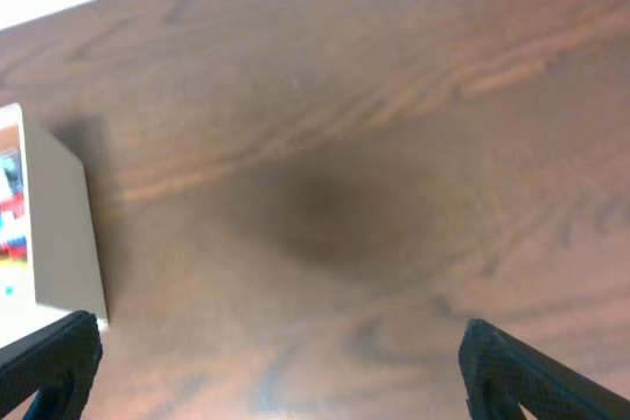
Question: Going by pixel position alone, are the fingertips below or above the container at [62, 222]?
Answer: below

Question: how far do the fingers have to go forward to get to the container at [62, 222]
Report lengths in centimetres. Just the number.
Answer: 21.7

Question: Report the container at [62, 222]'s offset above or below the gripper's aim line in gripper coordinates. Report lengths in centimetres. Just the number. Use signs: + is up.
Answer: -7.4

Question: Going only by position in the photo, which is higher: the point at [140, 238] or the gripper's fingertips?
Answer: the point at [140, 238]

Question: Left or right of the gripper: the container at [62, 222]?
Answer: left

